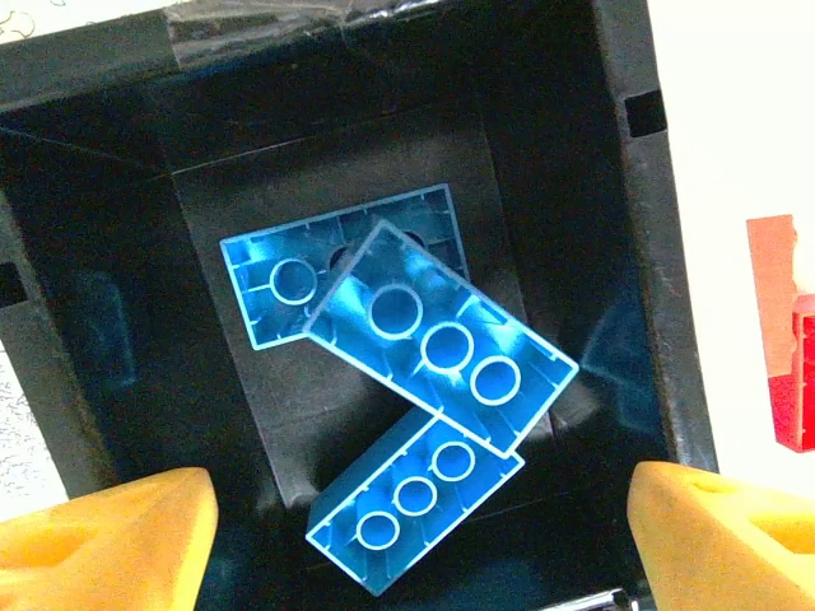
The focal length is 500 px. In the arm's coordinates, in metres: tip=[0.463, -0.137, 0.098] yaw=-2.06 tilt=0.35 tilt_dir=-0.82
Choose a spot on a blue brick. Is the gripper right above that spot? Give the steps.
Blue brick: pixel (423, 477)
Spot straight below the gripper: (393, 381)
Gap right in the picture ≈ 0.006 m
Gap up in the picture ≈ -0.023 m
Picture right, in the arm's axes = (cos(yaw), sin(yaw)) = (cos(-2.06), sin(-2.06)) = (-0.470, -0.883)
Picture up, in the arm's axes = (-sin(yaw), cos(yaw)) = (0.883, -0.470)
Move = gap right * picture right + gap up * picture up = 0.006 * (-0.470, -0.883) + (-0.023) * (0.883, -0.470) = (-0.023, 0.006) m
Goal = tip + move = (0.463, -0.137) + (-0.023, 0.006) = (0.440, -0.131) m
Length of the move = sqrt((-0.023)^2 + 0.006^2) = 0.024 m
Lined up (within 0.02 m)? 0.024 >= 0.02, so no
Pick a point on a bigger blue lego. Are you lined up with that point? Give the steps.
Bigger blue lego: pixel (397, 315)
Spot straight below the gripper: (393, 381)
Gap right in the picture ≈ -0.001 m
Gap up in the picture ≈ 0.028 m
Picture right, in the arm's axes = (cos(yaw), sin(yaw)) = (cos(-2.06), sin(-2.06)) = (-0.470, -0.883)
Picture up, in the arm's axes = (-sin(yaw), cos(yaw)) = (0.883, -0.470)
Move = gap right * picture right + gap up * picture up = -0.001 * (-0.470, -0.883) + 0.028 * (0.883, -0.470) = (0.025, -0.012) m
Goal = tip + move = (0.463, -0.137) + (0.025, -0.012) = (0.488, -0.149) m
Length of the move = sqrt(0.025^2 + (-0.012)^2) = 0.028 m
Lined up (within 0.02 m)? 0.028 >= 0.02, so no
